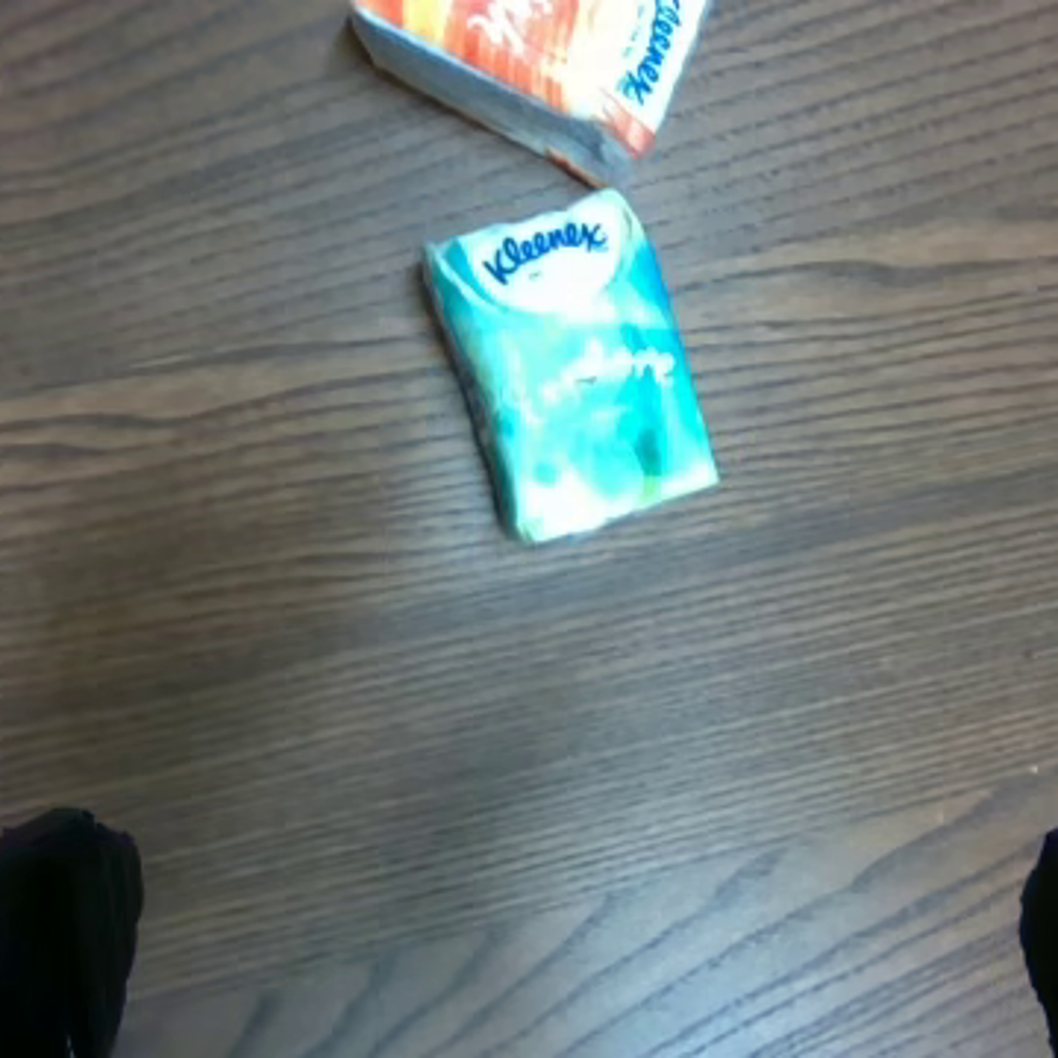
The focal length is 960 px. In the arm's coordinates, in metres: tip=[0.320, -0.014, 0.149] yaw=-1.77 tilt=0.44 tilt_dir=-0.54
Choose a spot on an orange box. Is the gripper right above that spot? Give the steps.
Orange box: pixel (556, 69)
Where the gripper would land: (473, 631)
Gap right in the picture: about 0.016 m
Gap up in the picture: about 0.133 m
Picture right, in the arm's axes = (cos(yaw), sin(yaw)) = (cos(-1.77), sin(-1.77)) = (-0.198, -0.980)
Picture up, in the arm's axes = (-sin(yaw), cos(yaw)) = (0.980, -0.198)
Move = gap right * picture right + gap up * picture up = 0.016 * (-0.198, -0.980) + 0.133 * (0.980, -0.198) = (0.127, -0.042) m
Target = tip + move = (0.320, -0.014) + (0.127, -0.042) = (0.447, -0.056) m
Length of the move = sqrt(0.127^2 + (-0.042)^2) = 0.134 m
Lined up (within 0.02 m)? 0.134 >= 0.02, so no
